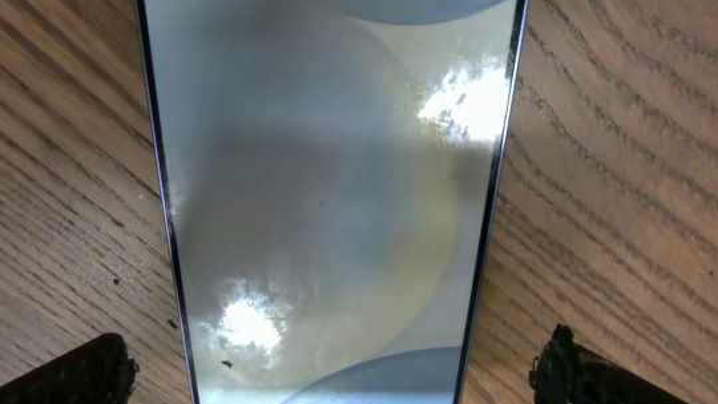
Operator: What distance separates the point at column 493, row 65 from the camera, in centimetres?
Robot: Approx. 9 centimetres
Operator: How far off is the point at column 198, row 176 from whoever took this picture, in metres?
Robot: Approx. 0.09 metres
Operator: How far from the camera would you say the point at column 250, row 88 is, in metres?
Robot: Approx. 0.09 metres
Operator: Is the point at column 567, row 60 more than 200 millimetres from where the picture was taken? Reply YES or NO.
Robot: NO
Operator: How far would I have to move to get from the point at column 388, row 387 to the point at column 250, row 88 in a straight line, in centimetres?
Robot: Approx. 9 centimetres
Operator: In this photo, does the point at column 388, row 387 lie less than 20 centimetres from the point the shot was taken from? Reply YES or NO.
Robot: YES
